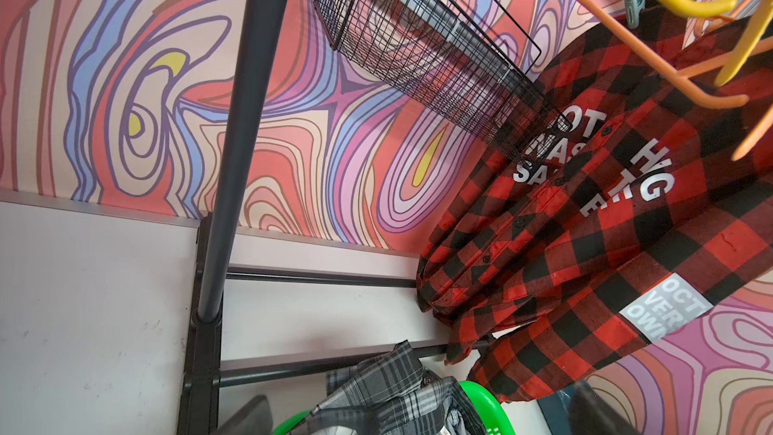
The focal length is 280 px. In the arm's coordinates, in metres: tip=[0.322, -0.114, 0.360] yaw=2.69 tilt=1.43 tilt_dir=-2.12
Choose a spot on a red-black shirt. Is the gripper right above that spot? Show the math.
Red-black shirt: pixel (617, 229)
Going straight down, the gripper lands: below the picture
Gap right in the picture ≈ 0.288 m
Gap up in the picture ≈ 0.266 m
Picture right, in the arm's axes = (cos(yaw), sin(yaw)) = (cos(2.69), sin(2.69)) = (-0.900, 0.436)
Picture up, in the arm's axes = (-sin(yaw), cos(yaw)) = (-0.436, -0.900)
Move = gap right × picture right + gap up × picture up = 0.288 × (-0.900, 0.436) + 0.266 × (-0.436, -0.900) = (-0.375, -0.114) m
Goal = tip + move = (0.322, -0.114) + (-0.375, -0.114) = (-0.053, -0.228) m
Distance to move = √((-0.375)² + (-0.114)²) = 0.392 m
Lined up (within 0.02 m)? 0.392 ≥ 0.02, so no
